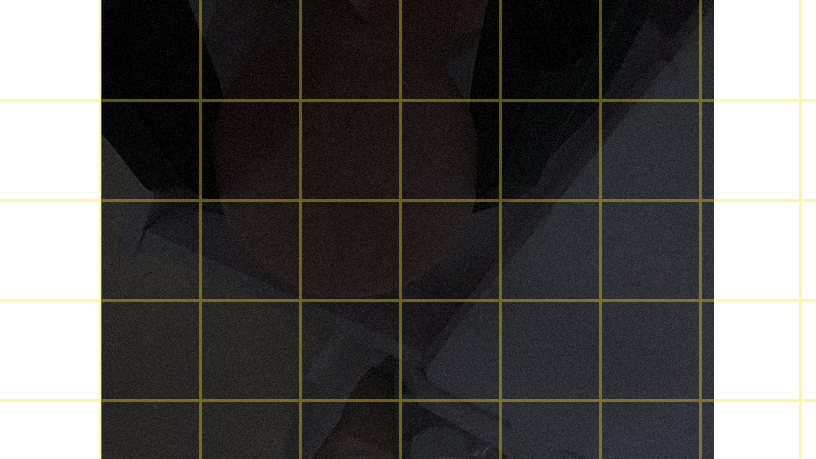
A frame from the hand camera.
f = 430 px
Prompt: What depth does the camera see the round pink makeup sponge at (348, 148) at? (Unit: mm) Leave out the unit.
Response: 77

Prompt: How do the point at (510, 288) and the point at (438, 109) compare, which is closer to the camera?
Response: point at (438, 109)

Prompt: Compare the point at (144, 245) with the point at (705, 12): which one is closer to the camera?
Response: point at (705, 12)

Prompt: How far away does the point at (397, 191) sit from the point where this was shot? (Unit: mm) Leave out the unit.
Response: 79

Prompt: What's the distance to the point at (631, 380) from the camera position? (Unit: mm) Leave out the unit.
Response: 122

